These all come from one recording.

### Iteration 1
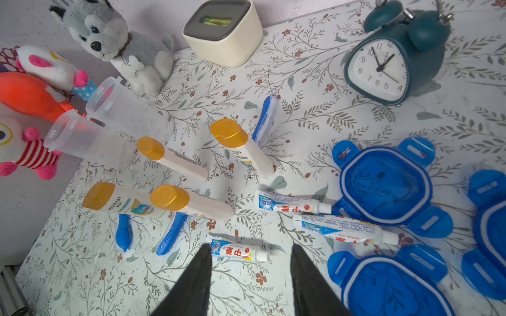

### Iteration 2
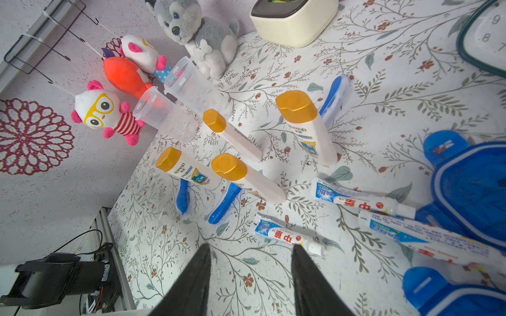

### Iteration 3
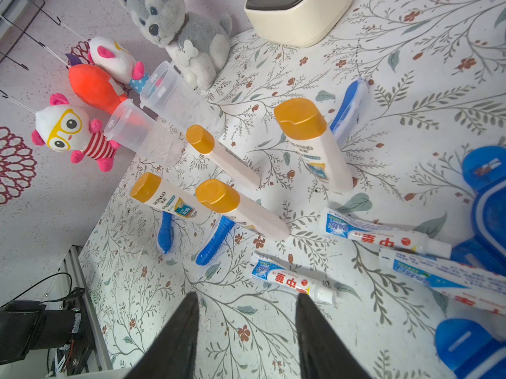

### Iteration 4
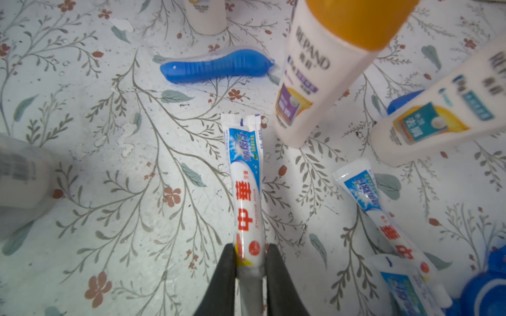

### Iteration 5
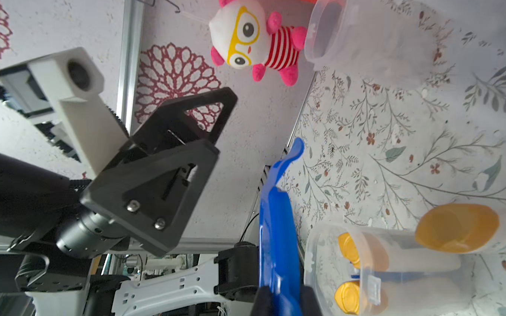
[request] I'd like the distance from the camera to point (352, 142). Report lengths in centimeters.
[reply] Approximately 39.4 centimetres.
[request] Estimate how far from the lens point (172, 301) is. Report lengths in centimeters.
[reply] 42.9 centimetres.
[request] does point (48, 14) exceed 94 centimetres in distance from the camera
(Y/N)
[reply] N.
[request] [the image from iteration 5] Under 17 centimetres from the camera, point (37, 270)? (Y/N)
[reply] N.
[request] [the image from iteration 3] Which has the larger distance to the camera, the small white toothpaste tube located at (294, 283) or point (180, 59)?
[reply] It's point (180, 59).
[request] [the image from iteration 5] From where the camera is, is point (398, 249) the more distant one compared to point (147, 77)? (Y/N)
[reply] N.
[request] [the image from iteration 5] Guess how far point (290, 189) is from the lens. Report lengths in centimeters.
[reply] Estimated at 57.8 centimetres.
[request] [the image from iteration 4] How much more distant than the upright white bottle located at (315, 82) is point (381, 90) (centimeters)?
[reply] 9.7 centimetres farther.
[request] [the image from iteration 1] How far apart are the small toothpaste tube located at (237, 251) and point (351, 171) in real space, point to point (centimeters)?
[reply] approx 17.8 centimetres
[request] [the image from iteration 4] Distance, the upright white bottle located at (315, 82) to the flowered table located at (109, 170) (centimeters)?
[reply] Estimated: 17.0 centimetres.
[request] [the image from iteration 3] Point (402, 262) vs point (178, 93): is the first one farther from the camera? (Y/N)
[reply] N.
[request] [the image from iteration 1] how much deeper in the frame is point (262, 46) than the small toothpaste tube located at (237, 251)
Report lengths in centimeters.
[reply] Depth difference is 17.2 centimetres.
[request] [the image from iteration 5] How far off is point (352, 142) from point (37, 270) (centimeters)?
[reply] approx 40.8 centimetres
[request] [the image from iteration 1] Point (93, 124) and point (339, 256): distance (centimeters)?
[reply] Around 50.0 centimetres.
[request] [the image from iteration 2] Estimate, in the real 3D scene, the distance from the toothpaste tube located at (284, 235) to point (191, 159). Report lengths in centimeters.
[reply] The distance is about 18.8 centimetres.
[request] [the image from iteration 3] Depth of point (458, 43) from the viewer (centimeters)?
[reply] Roughly 22.9 centimetres.
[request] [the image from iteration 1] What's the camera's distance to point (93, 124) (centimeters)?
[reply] About 38.0 centimetres.
